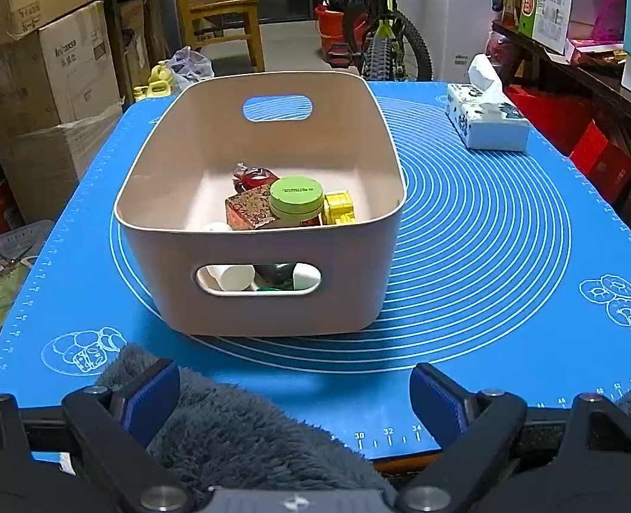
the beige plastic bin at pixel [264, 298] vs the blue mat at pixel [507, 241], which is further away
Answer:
The blue mat
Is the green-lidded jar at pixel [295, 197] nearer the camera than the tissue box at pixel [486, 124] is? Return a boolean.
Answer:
True
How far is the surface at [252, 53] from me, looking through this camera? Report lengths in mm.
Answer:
2111 mm
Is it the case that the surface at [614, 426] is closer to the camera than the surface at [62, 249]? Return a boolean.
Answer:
True
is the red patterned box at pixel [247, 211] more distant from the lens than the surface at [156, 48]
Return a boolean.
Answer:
False
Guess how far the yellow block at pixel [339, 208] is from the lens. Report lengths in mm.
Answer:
405 mm
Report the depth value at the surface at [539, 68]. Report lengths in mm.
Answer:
1296 mm
